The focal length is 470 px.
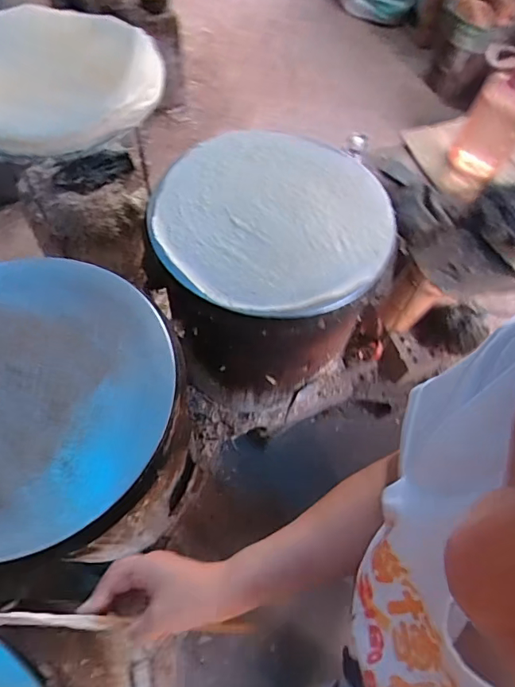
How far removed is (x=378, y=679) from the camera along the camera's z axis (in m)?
0.316

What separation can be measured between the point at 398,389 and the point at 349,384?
18.0 centimetres

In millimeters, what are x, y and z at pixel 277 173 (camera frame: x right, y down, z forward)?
(33, -276, 762)

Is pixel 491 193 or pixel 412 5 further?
pixel 412 5

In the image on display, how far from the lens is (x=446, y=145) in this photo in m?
0.984

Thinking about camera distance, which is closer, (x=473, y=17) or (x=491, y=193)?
(x=491, y=193)

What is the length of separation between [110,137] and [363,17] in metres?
2.178

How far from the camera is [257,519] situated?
1.365m

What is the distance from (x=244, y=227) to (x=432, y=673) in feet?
1.897

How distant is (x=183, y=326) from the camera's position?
2.437ft

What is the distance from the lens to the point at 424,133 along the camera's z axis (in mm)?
989

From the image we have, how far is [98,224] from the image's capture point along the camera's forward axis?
3.239 ft

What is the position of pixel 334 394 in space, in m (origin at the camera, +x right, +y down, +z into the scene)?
(0.193, 0.129, 1.178)

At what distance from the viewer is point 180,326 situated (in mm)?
743

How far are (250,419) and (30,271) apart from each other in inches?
21.54

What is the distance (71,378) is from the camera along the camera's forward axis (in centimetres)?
56.1

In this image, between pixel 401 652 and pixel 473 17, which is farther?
pixel 473 17

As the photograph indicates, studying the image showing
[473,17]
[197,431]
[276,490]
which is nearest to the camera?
[197,431]

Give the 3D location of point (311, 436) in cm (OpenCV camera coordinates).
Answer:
(16.4, 28.5, 142.9)

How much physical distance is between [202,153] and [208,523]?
990 mm

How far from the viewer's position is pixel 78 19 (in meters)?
0.915

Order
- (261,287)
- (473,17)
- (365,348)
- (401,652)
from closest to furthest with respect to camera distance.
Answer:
(401,652), (261,287), (365,348), (473,17)

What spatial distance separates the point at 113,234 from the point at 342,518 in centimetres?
82.2
